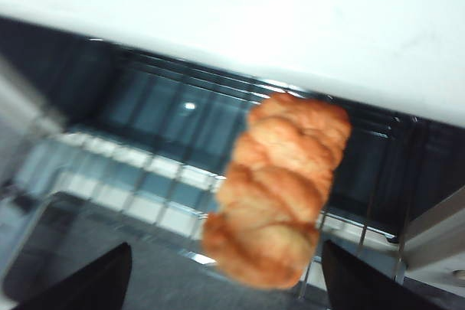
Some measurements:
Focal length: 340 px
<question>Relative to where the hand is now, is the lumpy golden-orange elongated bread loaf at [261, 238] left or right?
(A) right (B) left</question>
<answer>A</answer>
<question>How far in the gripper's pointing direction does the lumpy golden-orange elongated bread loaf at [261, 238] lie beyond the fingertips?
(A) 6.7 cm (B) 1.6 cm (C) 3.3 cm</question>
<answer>C</answer>
